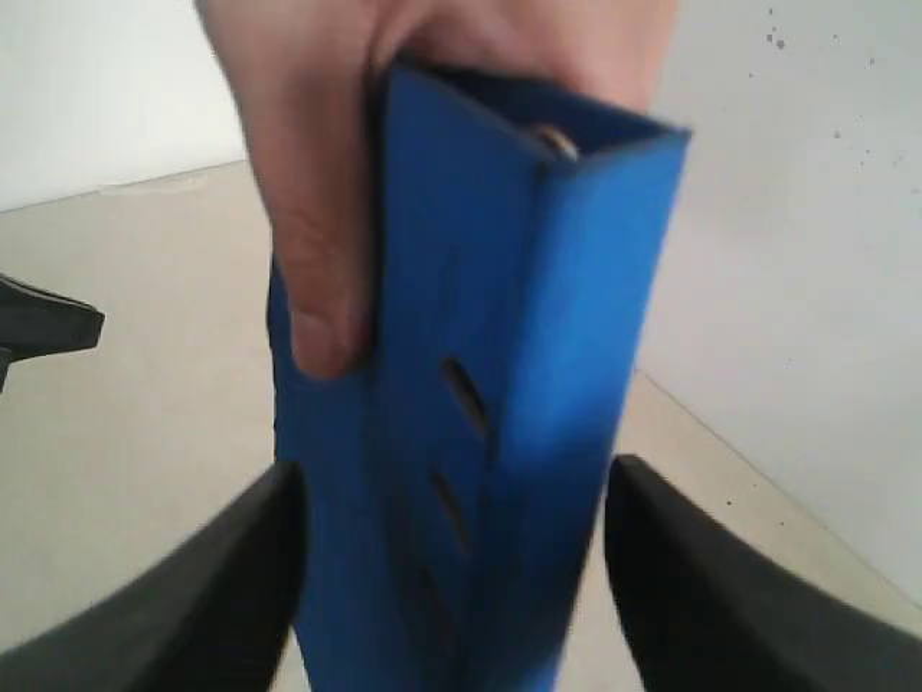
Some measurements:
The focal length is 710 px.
Give the end-effector-frame move to the flat dark-blue rectangular binder near <490, 362>, all three parts. Answer in inches. Digits only. Count left and down and forward as positive.
-0.1, -1.6, -1.1
